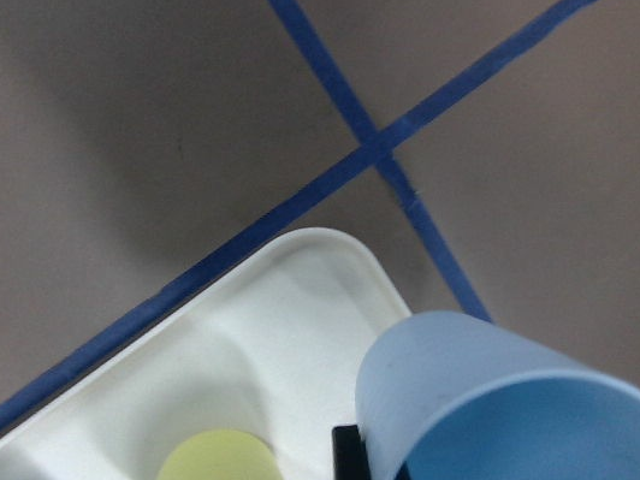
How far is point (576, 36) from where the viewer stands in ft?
0.870

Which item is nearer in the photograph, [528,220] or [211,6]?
[211,6]

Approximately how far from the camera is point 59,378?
24.7 cm

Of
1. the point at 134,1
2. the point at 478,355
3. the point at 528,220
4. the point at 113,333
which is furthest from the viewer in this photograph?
the point at 528,220

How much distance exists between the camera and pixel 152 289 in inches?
9.79

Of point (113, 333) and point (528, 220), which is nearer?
point (113, 333)

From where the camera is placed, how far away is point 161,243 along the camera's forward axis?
0.246m

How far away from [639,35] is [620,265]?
0.373 feet

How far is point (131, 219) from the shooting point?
242 mm

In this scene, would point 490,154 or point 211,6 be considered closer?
point 211,6

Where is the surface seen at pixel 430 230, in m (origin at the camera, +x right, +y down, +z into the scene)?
(0.053, -0.005, 0.269)

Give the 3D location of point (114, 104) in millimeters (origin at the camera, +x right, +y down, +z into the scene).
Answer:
(-85, -56, 233)

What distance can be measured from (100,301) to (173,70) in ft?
0.343

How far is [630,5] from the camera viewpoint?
0.877ft

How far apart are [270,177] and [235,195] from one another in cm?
1.7

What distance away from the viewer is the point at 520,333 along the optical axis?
0.946 feet

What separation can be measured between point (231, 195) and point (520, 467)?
0.514ft

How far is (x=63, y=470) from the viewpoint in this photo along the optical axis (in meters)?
0.251

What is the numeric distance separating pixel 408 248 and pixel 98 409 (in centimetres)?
16.1

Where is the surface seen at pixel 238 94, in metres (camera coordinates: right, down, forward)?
(-0.035, -0.062, 0.242)

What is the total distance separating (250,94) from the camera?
24.3 cm

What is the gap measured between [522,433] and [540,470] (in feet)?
0.041

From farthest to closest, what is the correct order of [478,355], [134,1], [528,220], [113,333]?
[528,220], [113,333], [134,1], [478,355]
